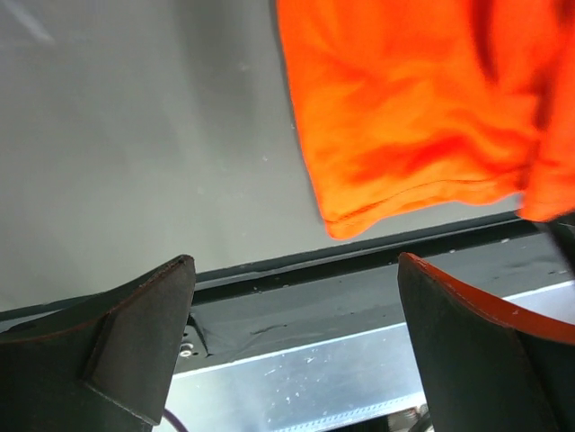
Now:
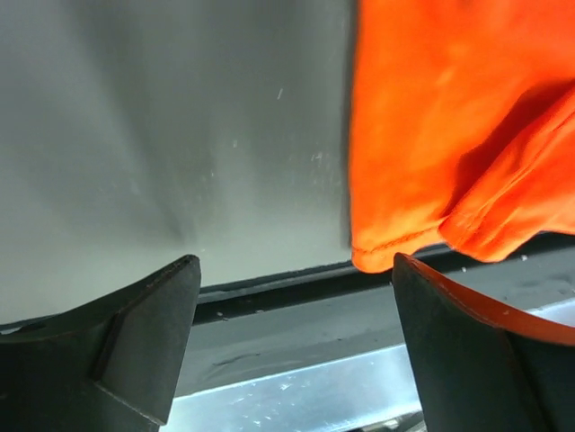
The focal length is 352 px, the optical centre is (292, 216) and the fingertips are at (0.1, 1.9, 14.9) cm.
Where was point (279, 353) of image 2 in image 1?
[303, 325]
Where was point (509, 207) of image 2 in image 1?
[451, 184]
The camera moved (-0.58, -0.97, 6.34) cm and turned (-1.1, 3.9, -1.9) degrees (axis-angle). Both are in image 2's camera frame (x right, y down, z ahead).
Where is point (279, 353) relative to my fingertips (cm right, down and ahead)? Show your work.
Same point in image 1: (303, 325)
Lens distortion: small
Corrected for the turn = (303, 325) rotated by (1.1, -3.9, 1.9) degrees = (276, 318)
Parallax in y = 318 − 353 = -35 px
Pixels from centre = 318 − 216 = 102 px
Depth = (focal length × move down − pixels from centre × move ahead) ÷ parallax = (352 × (-0.97) − 102 × 6.34) ÷ (-35) = (-341.44 − 646.68) ÷ (-35) = -988.12 ÷ (-35) = 28.2 cm
Right of the camera = (x − centre x) × depth ÷ focal length = (279 − 292) × 28.2 ÷ 352 = -1.0 cm
Down from the camera = (y − centre y) × depth ÷ focal length = (353 − 216) × 28.2 ÷ 352 = 11.0 cm
From the fingertips = (right, down, depth) − fingertips = (-1.0, 11.0, 28.2) − (0.1, 1.9, 14.9) = (-1.1, 9.1, 13.3) cm
Between the fingers? no
